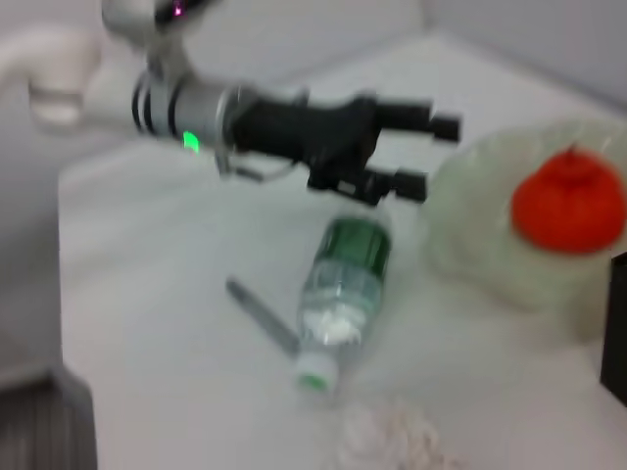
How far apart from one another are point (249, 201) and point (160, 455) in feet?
1.016

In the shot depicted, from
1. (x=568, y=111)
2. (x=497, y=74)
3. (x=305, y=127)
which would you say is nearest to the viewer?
(x=305, y=127)

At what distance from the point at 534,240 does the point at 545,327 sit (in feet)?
0.261

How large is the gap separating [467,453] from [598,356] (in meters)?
0.111

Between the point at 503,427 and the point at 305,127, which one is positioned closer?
the point at 503,427

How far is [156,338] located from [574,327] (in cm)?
33.5

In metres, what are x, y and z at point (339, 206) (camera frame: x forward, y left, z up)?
(0.607, -0.020, 0.031)

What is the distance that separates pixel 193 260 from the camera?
595mm

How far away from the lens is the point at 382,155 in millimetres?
669

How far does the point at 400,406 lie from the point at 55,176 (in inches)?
25.16

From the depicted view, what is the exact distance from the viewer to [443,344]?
43.4cm

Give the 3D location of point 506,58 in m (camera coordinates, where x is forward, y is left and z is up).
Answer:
(0.766, -0.238, 0.228)

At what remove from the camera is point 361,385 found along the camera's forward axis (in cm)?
42.4

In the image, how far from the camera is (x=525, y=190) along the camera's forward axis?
1.568 feet

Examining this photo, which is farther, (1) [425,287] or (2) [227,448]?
(1) [425,287]

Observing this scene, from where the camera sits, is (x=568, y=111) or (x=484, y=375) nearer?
(x=484, y=375)

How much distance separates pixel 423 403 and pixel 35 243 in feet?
2.273

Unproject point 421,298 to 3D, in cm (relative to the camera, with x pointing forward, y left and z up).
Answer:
(47.7, -8.2, -5.0)

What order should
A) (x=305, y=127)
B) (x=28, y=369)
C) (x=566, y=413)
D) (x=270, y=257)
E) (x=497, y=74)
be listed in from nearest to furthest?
(x=566, y=413) → (x=305, y=127) → (x=270, y=257) → (x=497, y=74) → (x=28, y=369)

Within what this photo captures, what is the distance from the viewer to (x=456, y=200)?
0.514 meters

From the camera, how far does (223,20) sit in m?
0.810

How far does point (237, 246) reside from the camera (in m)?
0.596

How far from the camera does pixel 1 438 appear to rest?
1.333m
